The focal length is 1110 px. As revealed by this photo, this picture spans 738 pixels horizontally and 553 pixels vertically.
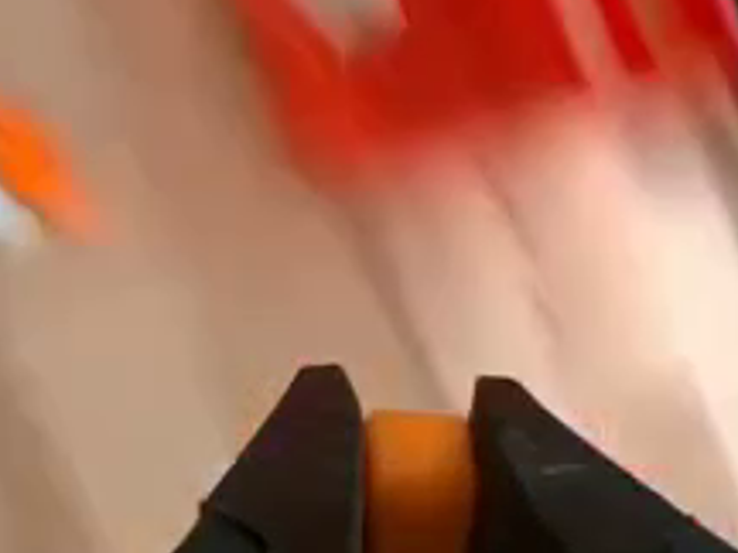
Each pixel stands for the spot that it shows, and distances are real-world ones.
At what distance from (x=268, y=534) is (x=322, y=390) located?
0.097 feet

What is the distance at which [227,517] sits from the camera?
7.6cm

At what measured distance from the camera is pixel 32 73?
0.869 ft

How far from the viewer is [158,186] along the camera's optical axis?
10.64 inches

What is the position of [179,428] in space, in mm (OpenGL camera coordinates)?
(-44, -35, -259)

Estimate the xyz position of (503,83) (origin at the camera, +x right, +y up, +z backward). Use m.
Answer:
(0.037, 0.054, -0.309)

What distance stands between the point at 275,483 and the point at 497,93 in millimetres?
239

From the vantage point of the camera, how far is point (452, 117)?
0.30m

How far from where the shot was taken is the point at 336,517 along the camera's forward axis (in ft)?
0.25

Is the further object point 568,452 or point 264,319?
point 264,319

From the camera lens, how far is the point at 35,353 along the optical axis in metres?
0.25

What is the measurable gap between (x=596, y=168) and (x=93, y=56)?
0.468 ft

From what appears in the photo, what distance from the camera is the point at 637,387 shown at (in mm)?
306

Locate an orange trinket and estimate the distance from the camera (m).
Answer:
[418, 493], 0.093 m

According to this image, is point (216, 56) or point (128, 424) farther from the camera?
point (216, 56)

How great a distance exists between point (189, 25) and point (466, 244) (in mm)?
92

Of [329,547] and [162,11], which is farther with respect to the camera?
[162,11]

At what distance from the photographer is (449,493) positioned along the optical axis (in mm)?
94
